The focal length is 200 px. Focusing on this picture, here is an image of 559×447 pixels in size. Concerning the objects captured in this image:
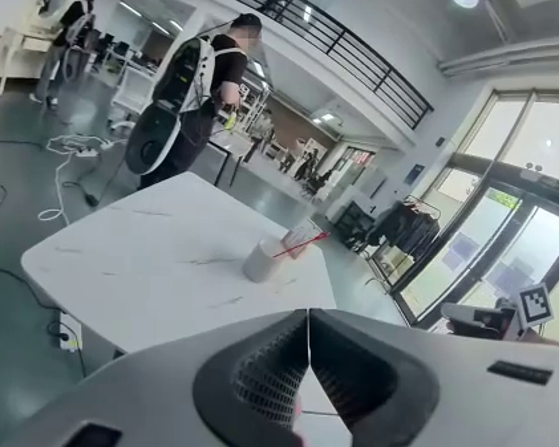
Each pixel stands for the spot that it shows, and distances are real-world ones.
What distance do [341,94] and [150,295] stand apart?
4.217m

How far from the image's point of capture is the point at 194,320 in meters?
0.351

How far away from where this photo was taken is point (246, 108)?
373.8 centimetres

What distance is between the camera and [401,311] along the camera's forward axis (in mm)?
2726

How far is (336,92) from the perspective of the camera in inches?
130.39

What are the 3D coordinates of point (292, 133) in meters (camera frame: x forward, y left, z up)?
(5.062, -0.323, 2.424)

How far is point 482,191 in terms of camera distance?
2119 mm

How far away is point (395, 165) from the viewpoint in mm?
3947

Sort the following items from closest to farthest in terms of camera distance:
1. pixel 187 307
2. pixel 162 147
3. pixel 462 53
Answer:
1. pixel 187 307
2. pixel 162 147
3. pixel 462 53

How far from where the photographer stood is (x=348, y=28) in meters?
2.859

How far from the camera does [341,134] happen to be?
16.785 feet

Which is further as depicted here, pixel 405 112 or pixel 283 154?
pixel 283 154

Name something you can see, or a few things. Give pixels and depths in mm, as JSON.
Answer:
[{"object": "cup", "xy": [263, 260], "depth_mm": 513}]

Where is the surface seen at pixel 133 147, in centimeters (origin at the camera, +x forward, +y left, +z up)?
(111.5, 95.2, 47.0)

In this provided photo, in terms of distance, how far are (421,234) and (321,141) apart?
11.994ft

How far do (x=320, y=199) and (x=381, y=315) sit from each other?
3.369 metres

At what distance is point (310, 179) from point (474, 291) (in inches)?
167.36

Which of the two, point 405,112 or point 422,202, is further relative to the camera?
point 405,112
